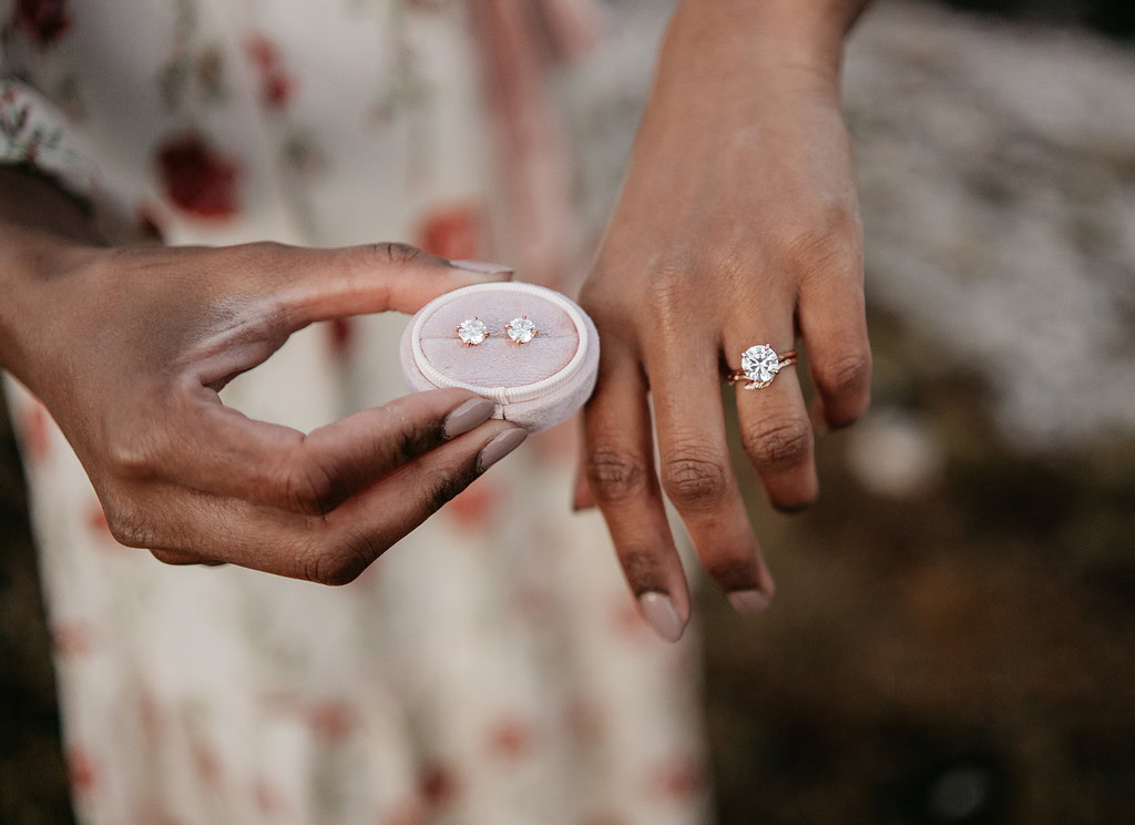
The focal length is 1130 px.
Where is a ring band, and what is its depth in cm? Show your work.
Pixel: (760, 366)
Endpoints: (725, 379), (796, 350)
Size in pixels = √((796 - 725)² + (379 - 350)²) = 77 px
True size ≈ 2.0 cm
Depth = focal length × true size / size in pixels = 1130 × 2.0 / 77 = 29.4 cm
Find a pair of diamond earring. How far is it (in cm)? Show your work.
Pixel: (481, 332)
Endpoints: (458, 332), (538, 330)
Size in pixels = √((538 - 458)² + (332 - 330)²) = 80 px
True size ≈ 2.2 cm
Depth = focal length × true size / size in pixels = 1130 × 2.2 / 80 = 31.1 cm
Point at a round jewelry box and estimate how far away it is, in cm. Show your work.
Pixel: (501, 357)
Endpoints: (404, 333), (599, 369)
Size in pixels = √((599 - 404)² + (369 - 333)²) = 198 px
True size ≈ 5.2 cm
Depth = focal length × true size / size in pixels = 1130 × 5.2 / 198 = 29.7 cm
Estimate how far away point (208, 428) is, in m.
0.253
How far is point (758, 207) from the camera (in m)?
0.310
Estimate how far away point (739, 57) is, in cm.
33.3
